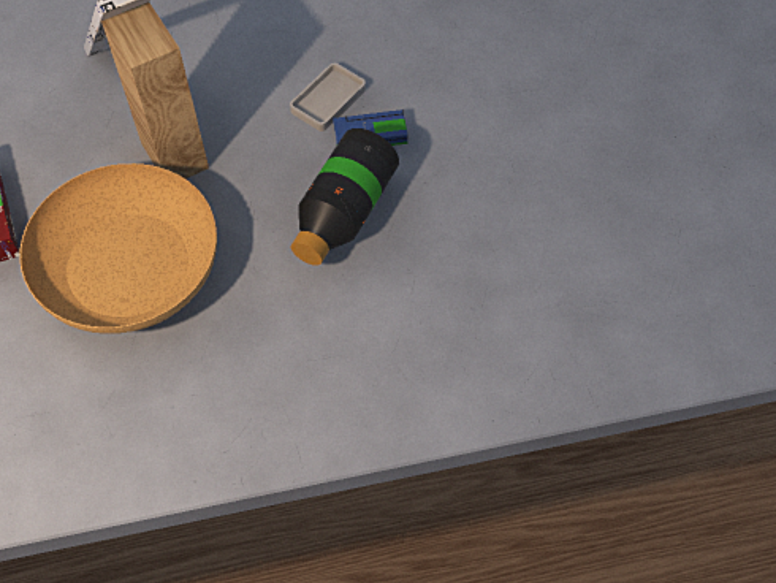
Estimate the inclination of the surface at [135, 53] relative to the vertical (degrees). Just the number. 89
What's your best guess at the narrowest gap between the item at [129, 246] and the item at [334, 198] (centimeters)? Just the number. 6.2
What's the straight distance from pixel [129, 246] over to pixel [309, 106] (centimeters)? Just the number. 22.1
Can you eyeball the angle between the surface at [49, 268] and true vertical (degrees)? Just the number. 56
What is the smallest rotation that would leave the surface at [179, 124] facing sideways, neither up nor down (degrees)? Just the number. 0
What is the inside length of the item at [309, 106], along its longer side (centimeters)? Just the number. 6.4
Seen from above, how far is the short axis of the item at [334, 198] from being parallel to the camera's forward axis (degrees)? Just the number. 64
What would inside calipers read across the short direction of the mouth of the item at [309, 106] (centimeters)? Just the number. 3.8
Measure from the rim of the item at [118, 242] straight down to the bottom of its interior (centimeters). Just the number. 3.5
